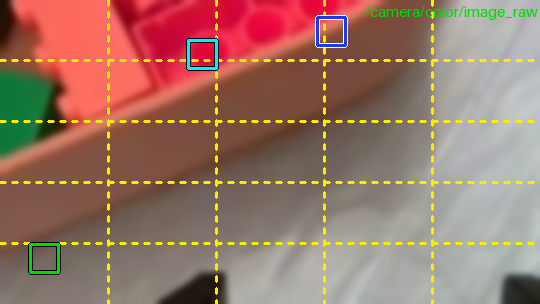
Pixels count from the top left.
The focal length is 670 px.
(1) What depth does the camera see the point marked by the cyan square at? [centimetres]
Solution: Close to 17.6 cm.
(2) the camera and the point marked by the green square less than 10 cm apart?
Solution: No
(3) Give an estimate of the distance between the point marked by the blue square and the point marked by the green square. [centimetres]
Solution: 11.6 cm or so.
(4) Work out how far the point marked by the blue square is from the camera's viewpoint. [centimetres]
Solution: The point marked by the blue square sits about 11.7 cm away.
